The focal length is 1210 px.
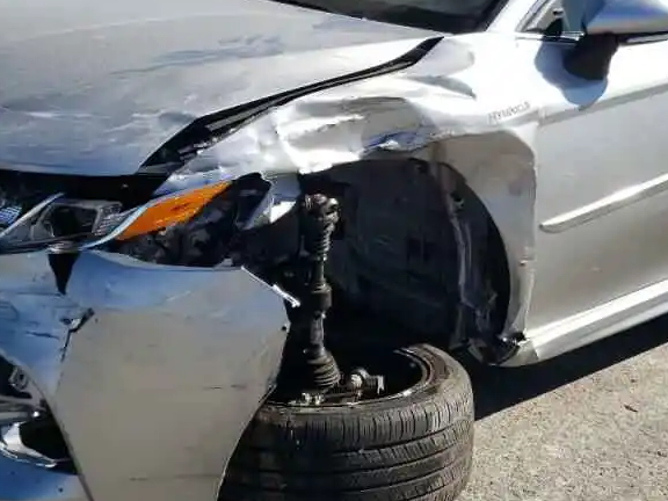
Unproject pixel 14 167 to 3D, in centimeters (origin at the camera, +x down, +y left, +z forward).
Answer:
(-16, 63, 239)

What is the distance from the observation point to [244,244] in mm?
2749

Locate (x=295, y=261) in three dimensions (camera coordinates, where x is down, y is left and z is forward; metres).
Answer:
(0.02, 0.09, 2.88)

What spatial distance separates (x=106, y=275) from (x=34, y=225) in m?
0.19

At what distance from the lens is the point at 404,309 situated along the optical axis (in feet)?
10.6

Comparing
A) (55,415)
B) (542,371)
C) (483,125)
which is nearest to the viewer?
(55,415)

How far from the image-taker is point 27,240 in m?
2.37

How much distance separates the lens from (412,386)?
298cm

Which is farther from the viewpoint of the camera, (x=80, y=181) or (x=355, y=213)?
(x=355, y=213)

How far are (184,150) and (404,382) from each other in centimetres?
92

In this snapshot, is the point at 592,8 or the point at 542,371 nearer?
the point at 592,8

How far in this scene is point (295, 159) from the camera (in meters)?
2.56

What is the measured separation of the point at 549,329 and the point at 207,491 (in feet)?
3.70

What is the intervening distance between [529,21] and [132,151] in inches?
48.8

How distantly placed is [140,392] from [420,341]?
1053 mm

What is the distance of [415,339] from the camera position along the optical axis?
10.7ft

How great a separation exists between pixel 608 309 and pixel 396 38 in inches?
40.6

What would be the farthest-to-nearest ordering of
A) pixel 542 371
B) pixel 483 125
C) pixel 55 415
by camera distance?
pixel 542 371, pixel 483 125, pixel 55 415

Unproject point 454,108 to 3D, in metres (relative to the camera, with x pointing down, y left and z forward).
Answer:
(-0.33, -0.28, 2.82)

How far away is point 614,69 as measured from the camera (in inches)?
127

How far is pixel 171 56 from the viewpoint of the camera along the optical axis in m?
2.75

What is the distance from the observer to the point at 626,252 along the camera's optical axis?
341cm

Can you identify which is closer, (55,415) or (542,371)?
(55,415)
